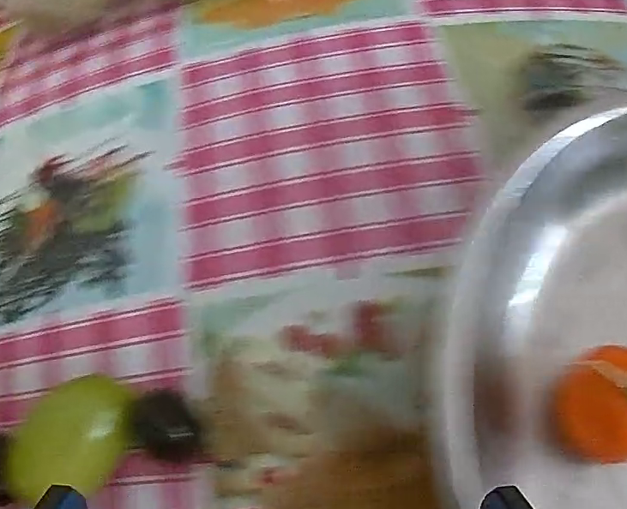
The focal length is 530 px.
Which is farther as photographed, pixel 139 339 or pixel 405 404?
pixel 139 339

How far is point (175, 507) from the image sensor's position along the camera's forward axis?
16.5 cm

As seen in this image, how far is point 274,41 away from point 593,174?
0.16 m

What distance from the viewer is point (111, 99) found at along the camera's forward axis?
0.25 metres

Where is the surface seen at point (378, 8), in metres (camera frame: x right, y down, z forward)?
(0.034, -0.127, 0.249)

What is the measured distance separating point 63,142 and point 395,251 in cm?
17.4

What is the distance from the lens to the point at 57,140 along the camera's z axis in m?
0.25

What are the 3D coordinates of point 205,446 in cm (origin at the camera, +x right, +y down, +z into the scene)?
(-3.8, 6.7, 17.3)

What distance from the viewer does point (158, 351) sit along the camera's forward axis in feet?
0.62

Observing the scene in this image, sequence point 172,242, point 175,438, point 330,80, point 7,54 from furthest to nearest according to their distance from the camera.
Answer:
point 7,54 → point 330,80 → point 172,242 → point 175,438

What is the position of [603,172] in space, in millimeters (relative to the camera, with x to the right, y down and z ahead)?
(112, -36, 183)

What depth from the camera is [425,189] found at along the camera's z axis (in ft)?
0.67

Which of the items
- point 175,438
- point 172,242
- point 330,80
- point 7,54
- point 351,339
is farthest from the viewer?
point 7,54

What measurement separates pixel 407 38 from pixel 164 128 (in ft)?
0.41

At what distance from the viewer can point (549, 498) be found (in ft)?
0.48

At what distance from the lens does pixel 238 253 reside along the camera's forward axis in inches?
8.00

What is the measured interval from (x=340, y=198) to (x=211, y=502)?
124 millimetres

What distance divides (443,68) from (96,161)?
0.548 feet

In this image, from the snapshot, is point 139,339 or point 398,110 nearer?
point 139,339

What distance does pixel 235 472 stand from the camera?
16.8 centimetres

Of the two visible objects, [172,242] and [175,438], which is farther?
[172,242]

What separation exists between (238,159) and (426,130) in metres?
0.08

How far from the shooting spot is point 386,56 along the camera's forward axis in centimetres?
23.6
